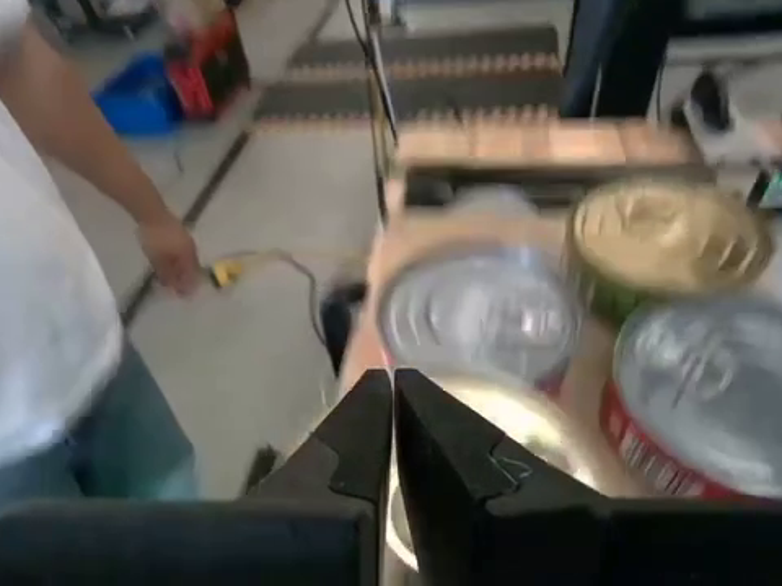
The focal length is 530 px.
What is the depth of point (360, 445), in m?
0.071
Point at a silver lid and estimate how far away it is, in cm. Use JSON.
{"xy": [478, 310], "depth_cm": 22.1}
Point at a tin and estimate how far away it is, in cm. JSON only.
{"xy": [670, 241], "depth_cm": 23.1}
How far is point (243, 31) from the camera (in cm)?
354.3
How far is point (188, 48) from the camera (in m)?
2.526
